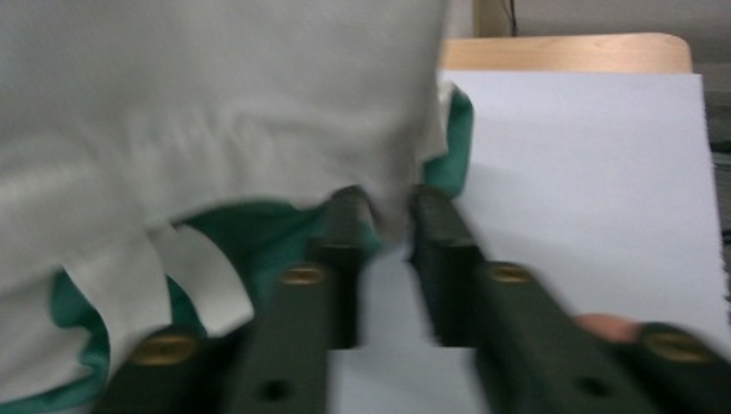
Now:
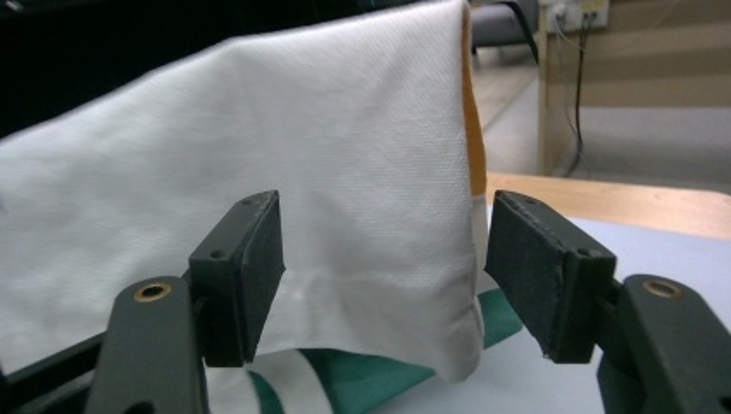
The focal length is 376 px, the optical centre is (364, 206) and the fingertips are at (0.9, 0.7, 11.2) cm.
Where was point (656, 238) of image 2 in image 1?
[598, 81]
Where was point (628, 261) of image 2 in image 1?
[570, 107]
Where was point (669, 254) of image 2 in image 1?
[610, 94]
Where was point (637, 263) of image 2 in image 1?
[579, 107]
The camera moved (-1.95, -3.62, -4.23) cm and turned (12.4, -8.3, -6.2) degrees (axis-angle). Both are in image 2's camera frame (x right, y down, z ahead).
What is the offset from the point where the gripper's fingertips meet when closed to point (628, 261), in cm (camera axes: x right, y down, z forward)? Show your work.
Same point in image 1: (570, 107)
Lens distortion: small
Corrected for the turn = (570, 107) rotated by (-12.4, 8.3, 6.2) degrees = (646, 212)
Disparity in y = 212 - 261 = -49 px
Pixels from centre = 212 - 206 = 6 px
Depth = (focal length · move down - pixels from centre · move ahead) / disparity = (376 · (-3.62) - 6 · (-4.23)) / (-49) = (-1361.12 - (-25.38)) / (-49) = -1335.74 / (-49) = 27.3 cm
Right of the camera ≈ 19.3 cm
Down from the camera ≈ 4.0 cm
Offset = (right, down, depth) - fingertips = (19.3, 4.0, 27.3) - (0.9, 0.7, 11.2) = (18.4, 3.3, 16.1) cm
Is that point where the fingertips would close? no
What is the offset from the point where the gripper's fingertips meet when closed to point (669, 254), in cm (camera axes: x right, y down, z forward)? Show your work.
Same point in image 1: (610, 94)
Lens distortion: small
Corrected for the turn = (610, 94) rotated by (-12.4, 8.3, 6.2) degrees = (693, 203)
Disparity in y = 203 - 254 = -51 px
Pixels from centre = 203 - 206 = -3 px
Depth = (focal length · move down - pixels from centre · move ahead) / disparity = (376 · (-3.62) - (-3) · (-4.23)) / (-51) = (-1361.12 - 12.69) / (-51) = -1373.81 / (-51) = 26.9 cm
Right of the camera ≈ 22.1 cm
Down from the camera ≈ 3.5 cm
Offset = (right, down, depth) - fingertips = (22.1, 3.5, 26.9) - (0.9, 0.7, 11.2) = (21.2, 2.8, 15.7) cm
Is that point where the fingertips would close? no
